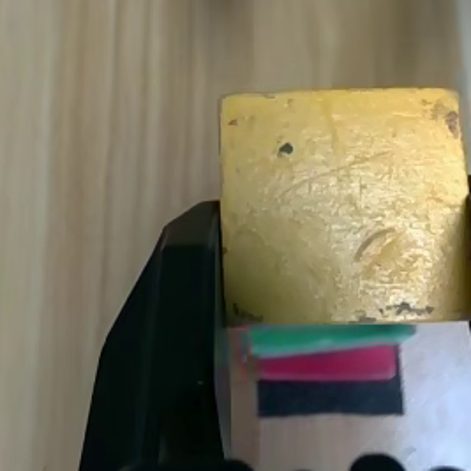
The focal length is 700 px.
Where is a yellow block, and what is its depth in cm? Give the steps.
Position in the image: (344, 201)
Opposite edges: (221, 212), (468, 203)
Apparent size = sqrt((468 - 221)**2 + (212 - 203)**2) = 247 px
Actual size ~ 4.1 cm
Distance from the camera = focal length * actual size / apparent size = 700 * 4.1 / 247 = 11.6 cm
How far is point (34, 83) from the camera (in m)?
0.282
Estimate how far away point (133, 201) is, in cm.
26.6
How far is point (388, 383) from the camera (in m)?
0.239
